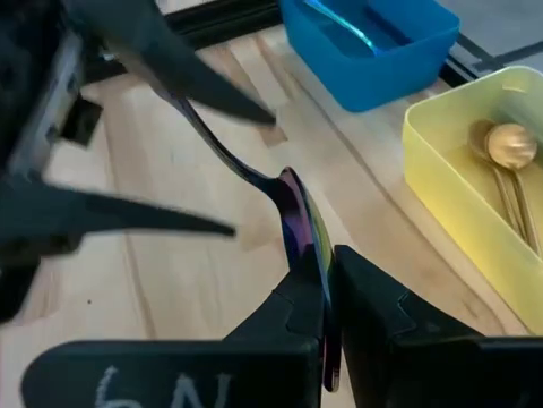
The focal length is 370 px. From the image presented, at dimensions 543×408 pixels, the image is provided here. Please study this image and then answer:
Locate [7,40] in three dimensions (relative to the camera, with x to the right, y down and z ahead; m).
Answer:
(-0.086, -0.054, 0.126)

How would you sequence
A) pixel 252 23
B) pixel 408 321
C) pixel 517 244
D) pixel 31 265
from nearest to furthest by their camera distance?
pixel 408 321 → pixel 31 265 → pixel 517 244 → pixel 252 23

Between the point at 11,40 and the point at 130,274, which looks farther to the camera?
the point at 130,274

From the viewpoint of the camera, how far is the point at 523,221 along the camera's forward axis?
26.6 cm

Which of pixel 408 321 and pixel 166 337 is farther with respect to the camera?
pixel 166 337

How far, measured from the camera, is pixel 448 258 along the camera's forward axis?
265 mm

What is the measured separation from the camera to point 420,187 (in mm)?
288

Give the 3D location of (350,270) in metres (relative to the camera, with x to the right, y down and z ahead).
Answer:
(0.019, 0.015, 0.085)

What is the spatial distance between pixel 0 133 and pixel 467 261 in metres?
0.278

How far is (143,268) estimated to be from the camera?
0.975 feet

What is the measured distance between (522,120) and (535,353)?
0.340 meters

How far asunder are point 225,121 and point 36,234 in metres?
0.282

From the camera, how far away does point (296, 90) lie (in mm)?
402

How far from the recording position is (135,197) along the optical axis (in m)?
0.341

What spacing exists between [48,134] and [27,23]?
0.122 ft

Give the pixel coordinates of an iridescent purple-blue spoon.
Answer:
(279, 194)

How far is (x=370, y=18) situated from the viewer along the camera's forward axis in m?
0.457

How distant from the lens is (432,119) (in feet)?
0.936
